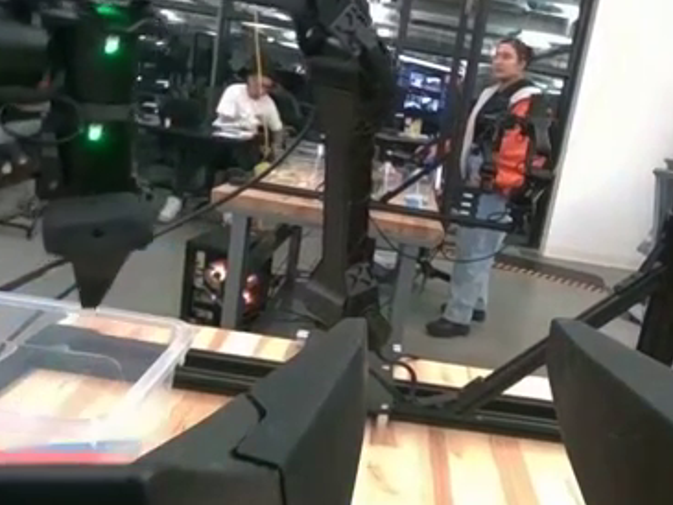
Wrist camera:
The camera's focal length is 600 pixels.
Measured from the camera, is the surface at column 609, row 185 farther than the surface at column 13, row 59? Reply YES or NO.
YES

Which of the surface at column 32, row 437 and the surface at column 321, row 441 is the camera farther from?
The surface at column 32, row 437

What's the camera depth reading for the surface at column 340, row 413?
0.081 m

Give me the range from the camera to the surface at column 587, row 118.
4.372 m

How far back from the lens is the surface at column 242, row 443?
0.064 m

